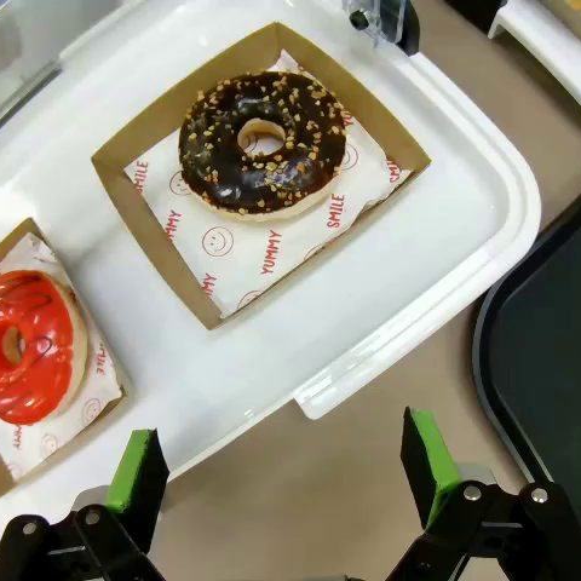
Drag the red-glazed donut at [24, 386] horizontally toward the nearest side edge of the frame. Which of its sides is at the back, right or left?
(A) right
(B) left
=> A
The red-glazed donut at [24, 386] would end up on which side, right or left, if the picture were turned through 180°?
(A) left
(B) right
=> B
